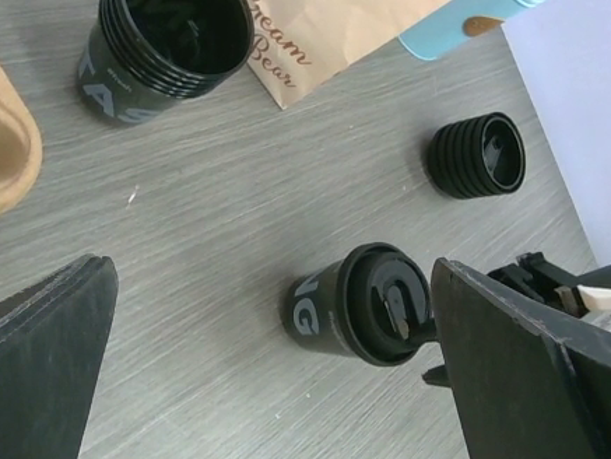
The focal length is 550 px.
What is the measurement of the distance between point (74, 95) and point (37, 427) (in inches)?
13.12

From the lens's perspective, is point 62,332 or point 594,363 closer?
point 594,363

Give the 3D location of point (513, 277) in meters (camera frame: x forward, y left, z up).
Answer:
(0.351, -0.131, -0.030)

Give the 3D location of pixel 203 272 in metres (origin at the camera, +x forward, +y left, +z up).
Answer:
(0.423, 0.079, -0.032)

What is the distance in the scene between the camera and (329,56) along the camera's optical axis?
17.28 inches

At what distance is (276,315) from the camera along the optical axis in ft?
1.505

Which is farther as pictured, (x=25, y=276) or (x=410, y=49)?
(x=410, y=49)

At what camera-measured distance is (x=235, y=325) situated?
0.432 m

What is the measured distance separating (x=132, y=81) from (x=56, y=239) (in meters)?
0.121

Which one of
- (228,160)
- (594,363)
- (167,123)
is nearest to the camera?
(594,363)

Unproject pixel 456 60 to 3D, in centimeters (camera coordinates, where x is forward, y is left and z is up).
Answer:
(72.9, -20.1, 22.5)

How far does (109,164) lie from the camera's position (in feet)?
1.284

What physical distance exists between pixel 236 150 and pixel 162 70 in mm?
170

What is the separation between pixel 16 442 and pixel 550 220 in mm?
811

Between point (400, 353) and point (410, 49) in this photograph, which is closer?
point (400, 353)

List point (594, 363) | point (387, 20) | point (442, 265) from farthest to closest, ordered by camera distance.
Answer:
point (387, 20)
point (442, 265)
point (594, 363)

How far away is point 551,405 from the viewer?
0.088 meters

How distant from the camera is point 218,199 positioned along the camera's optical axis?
1.462ft

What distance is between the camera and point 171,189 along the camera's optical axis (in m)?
0.419

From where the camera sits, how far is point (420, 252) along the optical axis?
0.595 meters

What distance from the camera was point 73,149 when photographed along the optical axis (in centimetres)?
37.6

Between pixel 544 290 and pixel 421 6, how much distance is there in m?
0.203

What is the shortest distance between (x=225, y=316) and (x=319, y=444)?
0.134m
